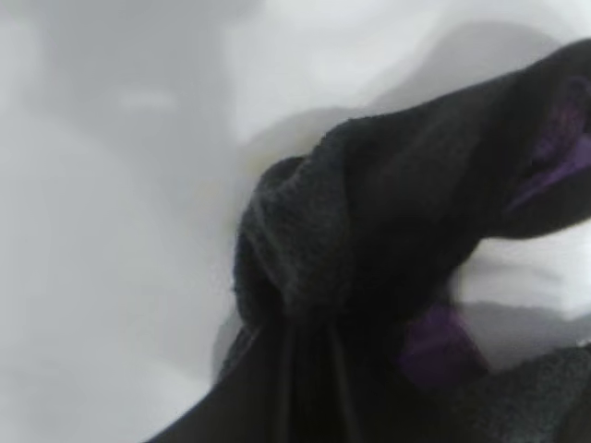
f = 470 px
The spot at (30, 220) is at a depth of 0.133 meters.
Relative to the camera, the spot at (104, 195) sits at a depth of 0.128 meters.
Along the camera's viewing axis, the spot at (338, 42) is 0.117 meters out.
